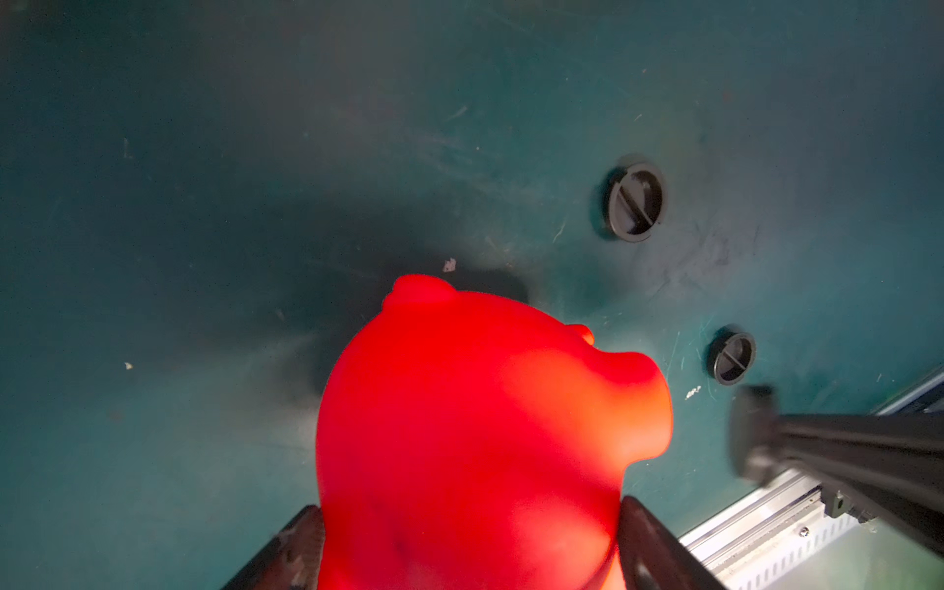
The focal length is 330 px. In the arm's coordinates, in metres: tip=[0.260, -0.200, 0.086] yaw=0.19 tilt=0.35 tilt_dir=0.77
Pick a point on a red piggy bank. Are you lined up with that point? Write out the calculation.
Red piggy bank: pixel (486, 427)
Where the gripper would land: (467, 491)
Gap right in the image ≈ 0.003 m
Gap up in the image ≈ 0.025 m
Image right, in the arm's axes = (cos(yaw), sin(yaw)) = (cos(0.19), sin(0.19)) = (0.982, 0.189)
Image up, in the arm's axes = (-sin(yaw), cos(yaw)) = (-0.189, 0.982)
Move = gap right × image right + gap up × image up = 0.003 × (0.982, 0.189) + 0.025 × (-0.189, 0.982) = (-0.002, 0.025) m
Target = tip + move = (0.260, -0.200) + (-0.002, 0.025) = (0.258, -0.175) m
Distance to move = √((-0.002)² + 0.025²) = 0.025 m
Lined up (within 0.02 m)? 0.025 ≥ 0.02, so no
